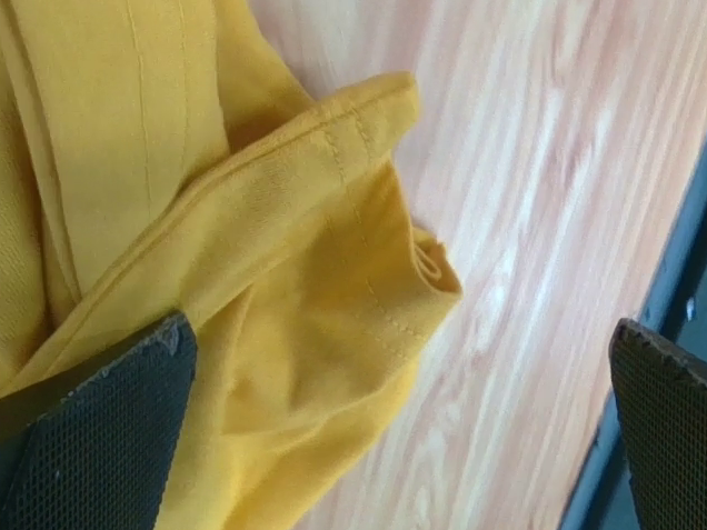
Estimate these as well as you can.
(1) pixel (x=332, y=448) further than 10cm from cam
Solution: yes
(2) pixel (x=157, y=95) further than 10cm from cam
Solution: yes
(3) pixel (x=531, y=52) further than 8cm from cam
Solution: yes
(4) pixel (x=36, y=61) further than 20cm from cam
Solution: no
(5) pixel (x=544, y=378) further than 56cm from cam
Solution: no
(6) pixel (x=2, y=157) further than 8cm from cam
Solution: yes
